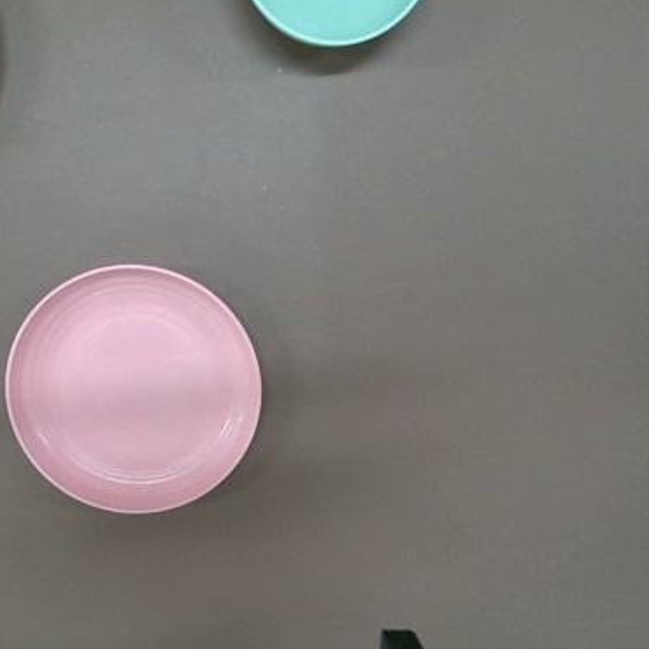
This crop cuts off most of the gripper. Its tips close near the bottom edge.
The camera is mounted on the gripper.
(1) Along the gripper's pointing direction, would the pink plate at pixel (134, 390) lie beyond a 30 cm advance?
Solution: Yep
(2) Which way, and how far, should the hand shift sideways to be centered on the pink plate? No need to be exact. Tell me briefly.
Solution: About 6 cm to the left.
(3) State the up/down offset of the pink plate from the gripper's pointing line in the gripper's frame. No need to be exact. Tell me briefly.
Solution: Just 3 cm up.
